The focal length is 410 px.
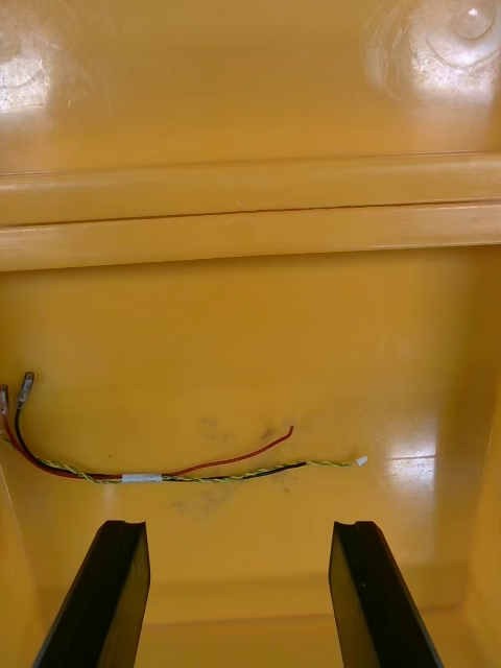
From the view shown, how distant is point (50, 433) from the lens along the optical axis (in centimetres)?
23.7

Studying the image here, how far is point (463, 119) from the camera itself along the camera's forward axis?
0.633 ft

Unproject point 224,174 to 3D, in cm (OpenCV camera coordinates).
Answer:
(-0.6, -5.3, 13.8)

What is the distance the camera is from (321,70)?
184mm

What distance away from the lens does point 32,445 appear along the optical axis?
0.24 meters

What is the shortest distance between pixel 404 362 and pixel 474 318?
44mm

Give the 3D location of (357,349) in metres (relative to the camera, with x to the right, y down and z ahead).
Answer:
(0.064, 0.009, 0.228)

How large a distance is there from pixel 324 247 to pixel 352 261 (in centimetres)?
7.3

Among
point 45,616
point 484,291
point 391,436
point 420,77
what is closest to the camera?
point 420,77

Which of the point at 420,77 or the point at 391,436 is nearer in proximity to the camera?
the point at 420,77

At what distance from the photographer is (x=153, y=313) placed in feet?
0.71

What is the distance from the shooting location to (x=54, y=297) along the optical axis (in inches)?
8.36

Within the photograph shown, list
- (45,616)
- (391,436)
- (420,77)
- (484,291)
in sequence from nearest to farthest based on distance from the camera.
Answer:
(420,77)
(484,291)
(391,436)
(45,616)

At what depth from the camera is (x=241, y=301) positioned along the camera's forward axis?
217mm

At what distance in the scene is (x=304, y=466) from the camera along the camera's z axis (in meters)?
0.25

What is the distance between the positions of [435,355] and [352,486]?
0.10 meters

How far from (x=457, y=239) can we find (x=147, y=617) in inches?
12.21

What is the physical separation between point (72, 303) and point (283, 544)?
202 mm

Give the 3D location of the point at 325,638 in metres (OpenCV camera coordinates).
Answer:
(0.058, 0.212, 0.283)

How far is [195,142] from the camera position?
19.1 cm

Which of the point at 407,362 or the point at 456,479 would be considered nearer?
the point at 407,362

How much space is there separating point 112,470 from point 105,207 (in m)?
0.17

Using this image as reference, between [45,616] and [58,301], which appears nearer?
[58,301]
